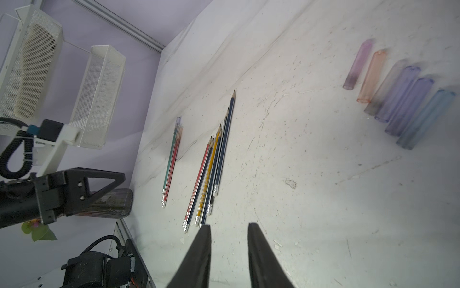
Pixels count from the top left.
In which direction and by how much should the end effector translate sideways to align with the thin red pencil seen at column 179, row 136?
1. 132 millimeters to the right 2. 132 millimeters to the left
2.

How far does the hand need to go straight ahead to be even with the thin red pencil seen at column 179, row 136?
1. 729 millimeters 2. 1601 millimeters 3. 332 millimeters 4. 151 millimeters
3.

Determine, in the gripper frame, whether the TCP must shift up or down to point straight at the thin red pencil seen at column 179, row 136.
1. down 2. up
1.

